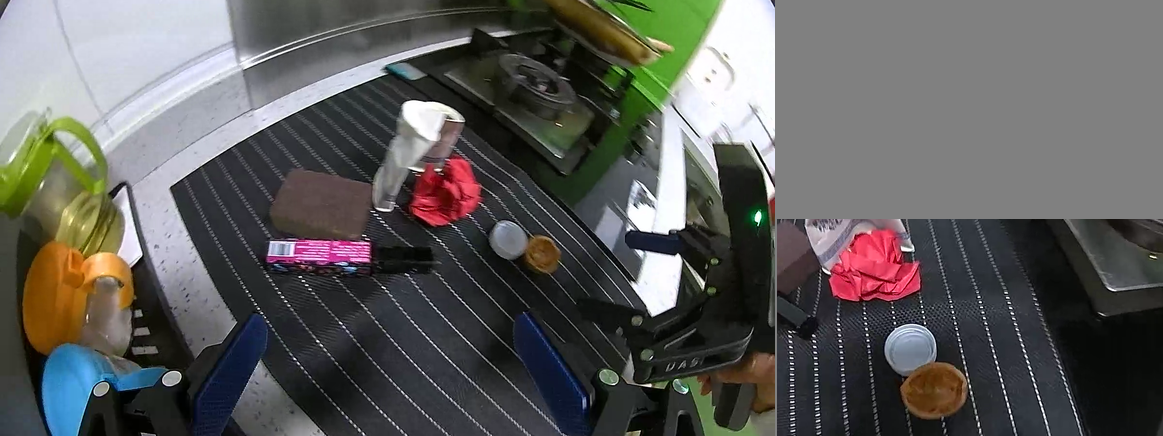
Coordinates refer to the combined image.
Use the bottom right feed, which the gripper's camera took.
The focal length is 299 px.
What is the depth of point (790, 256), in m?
0.210
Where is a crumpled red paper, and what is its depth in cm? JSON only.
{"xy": [876, 271], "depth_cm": 18.1}
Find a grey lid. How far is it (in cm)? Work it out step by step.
Location: (910, 347)
Edges: (887, 360), (932, 334)
Size in the image = sqrt((932 - 887)**2 + (360 - 334)**2) = 52 px
Actual size ~ 3.3 cm
Depth = focal length * actual size / size in the image = 299 * 3.3 / 52 = 19.0 cm
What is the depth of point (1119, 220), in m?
0.205
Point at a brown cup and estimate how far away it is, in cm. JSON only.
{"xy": [935, 390], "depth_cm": 17.5}
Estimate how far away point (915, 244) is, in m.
0.236
